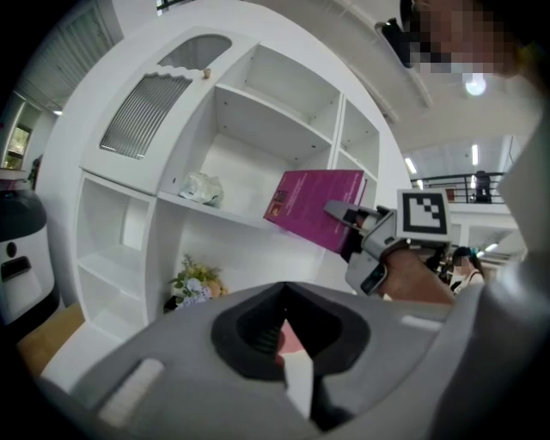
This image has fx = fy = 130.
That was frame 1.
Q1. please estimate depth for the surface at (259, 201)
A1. Depth: 54.1 centimeters.

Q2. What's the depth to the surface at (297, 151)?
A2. Looks like 47.4 centimeters.

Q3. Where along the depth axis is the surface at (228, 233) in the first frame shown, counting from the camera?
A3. Roughly 50.5 centimeters.

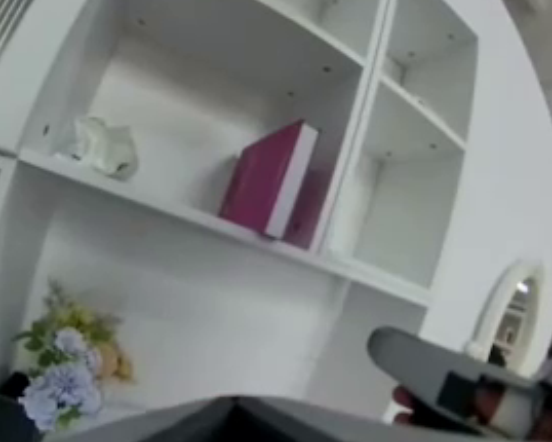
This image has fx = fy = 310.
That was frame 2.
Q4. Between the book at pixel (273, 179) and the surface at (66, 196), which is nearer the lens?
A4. Looks like the book at pixel (273, 179).

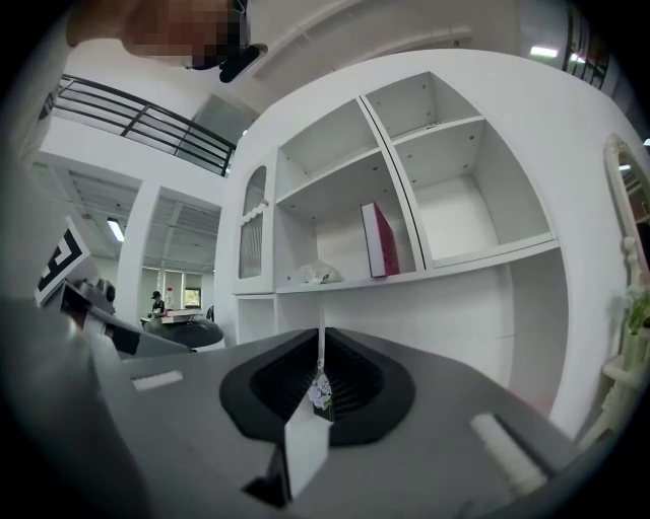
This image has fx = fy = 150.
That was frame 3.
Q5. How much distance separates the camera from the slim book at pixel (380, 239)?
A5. That's 29.3 centimeters.

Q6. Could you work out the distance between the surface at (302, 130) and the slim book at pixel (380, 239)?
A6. Roughly 58.8 centimeters in a straight line.

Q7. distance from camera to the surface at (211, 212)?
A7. Estimated at 172.4 centimeters.

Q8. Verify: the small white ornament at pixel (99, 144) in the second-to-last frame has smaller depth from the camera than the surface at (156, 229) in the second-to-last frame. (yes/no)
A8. Yes.

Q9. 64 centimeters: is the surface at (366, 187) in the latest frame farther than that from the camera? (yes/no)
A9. No.

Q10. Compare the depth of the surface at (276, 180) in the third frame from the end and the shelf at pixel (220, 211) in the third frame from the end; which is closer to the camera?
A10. The shelf at pixel (220, 211) in the third frame from the end is the nearer one.

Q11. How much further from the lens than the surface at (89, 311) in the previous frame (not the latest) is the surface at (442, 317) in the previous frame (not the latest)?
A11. Looks like 51.9 centimeters.

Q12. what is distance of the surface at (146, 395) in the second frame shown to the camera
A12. I'd estimate 56.6 centimeters.

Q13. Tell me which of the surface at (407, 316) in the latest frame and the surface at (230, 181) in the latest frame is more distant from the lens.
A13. The surface at (230, 181) in the latest frame is further.

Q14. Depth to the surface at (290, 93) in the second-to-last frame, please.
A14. Roughly 62.4 centimeters from the viewpoint.

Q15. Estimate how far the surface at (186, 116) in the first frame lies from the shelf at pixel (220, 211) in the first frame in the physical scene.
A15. It's about 23.7 centimeters.

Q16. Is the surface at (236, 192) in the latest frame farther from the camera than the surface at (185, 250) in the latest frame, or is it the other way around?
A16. The more distant is the surface at (185, 250) in the latest frame.

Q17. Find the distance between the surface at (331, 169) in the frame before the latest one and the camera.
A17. Depth: 46.8 centimeters.

